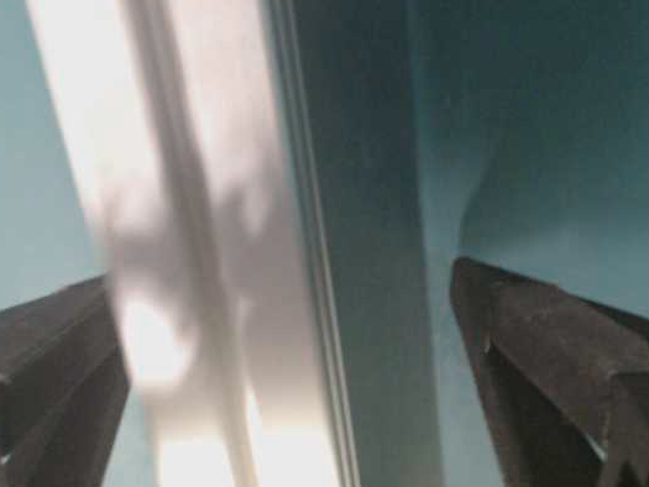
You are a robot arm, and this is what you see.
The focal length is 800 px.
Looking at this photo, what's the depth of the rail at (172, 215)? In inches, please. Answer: 4.4
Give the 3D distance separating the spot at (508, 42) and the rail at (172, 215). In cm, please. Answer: 7.9
